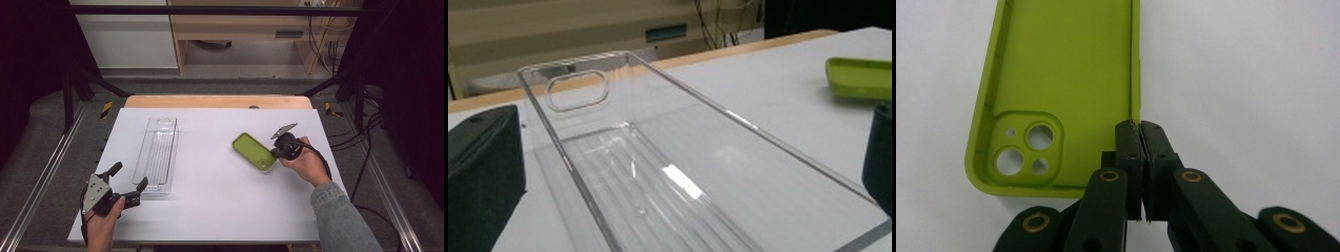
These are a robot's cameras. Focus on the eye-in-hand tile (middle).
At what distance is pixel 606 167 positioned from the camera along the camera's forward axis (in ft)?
0.981

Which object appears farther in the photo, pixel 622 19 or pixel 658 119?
pixel 622 19

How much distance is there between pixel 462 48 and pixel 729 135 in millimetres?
1377

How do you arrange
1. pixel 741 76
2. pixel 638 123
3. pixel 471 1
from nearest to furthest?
1. pixel 638 123
2. pixel 741 76
3. pixel 471 1

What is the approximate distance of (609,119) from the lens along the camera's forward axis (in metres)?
0.359

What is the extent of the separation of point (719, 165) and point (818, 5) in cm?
153.3

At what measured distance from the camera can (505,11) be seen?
131.7 cm

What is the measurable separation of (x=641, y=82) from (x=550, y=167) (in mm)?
104

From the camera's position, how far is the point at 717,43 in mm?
1841

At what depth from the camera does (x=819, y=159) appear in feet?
1.034

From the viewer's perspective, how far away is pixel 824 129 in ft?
1.165

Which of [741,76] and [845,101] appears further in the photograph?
[741,76]

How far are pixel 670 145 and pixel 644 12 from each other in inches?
54.86

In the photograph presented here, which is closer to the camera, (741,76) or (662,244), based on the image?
(662,244)

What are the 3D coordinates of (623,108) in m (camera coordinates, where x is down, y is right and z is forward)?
(-0.018, -0.045, 0.356)

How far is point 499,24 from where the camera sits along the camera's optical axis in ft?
4.368

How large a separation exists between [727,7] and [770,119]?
1525mm

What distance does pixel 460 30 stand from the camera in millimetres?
1272

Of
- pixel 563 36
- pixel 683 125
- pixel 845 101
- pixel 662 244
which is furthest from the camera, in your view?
pixel 563 36

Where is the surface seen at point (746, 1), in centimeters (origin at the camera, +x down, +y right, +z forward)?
(-62.5, 38.1, 181.5)

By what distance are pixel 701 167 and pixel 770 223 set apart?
0.216 feet

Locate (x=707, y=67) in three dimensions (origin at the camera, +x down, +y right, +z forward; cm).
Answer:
(-8.2, 5.2, 51.4)

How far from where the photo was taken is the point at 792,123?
36.8cm
